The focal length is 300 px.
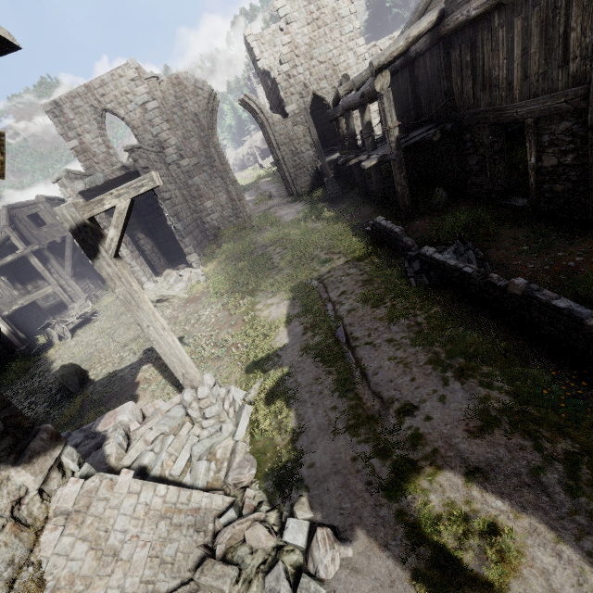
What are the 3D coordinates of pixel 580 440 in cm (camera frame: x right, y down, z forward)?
(341, 173, 356)

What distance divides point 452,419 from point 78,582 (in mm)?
4976

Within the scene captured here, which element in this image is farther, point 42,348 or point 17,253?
point 17,253

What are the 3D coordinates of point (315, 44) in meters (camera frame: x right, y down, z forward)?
(1.16, -15.42, 18.11)

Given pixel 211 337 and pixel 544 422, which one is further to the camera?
pixel 211 337

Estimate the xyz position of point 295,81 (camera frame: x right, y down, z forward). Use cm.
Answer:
(-9, -1353, 1862)

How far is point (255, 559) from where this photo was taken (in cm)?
369

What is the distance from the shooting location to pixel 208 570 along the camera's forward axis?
3605mm

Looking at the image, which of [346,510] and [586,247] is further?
[586,247]

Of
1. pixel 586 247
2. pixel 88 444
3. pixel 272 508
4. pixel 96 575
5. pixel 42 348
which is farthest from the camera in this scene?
pixel 42 348

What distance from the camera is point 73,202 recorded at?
423cm

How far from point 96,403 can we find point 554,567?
10.5m

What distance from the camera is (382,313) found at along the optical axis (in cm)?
694

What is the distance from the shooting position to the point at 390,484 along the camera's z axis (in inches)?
156

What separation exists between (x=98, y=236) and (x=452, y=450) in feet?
19.3

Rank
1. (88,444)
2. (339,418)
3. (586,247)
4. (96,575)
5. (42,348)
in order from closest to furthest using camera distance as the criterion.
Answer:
1. (96,575)
2. (339,418)
3. (88,444)
4. (586,247)
5. (42,348)

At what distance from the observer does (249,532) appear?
3.88m

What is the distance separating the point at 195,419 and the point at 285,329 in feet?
10.6

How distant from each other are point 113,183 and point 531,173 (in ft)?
58.8

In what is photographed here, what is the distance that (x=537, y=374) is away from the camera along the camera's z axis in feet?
14.6

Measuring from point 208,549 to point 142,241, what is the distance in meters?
18.1

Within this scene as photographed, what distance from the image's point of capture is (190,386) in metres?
5.52

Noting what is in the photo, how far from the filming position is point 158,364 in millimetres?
9469
